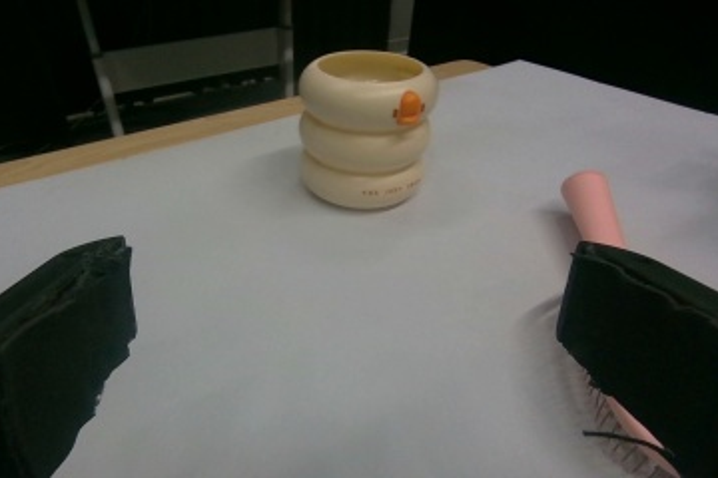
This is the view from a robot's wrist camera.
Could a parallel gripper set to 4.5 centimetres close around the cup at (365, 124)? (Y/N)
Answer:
N
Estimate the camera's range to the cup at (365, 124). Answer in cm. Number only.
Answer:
29.1
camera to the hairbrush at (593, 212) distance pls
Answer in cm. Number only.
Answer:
28.9
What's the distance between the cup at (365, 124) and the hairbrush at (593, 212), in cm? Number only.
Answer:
16.4
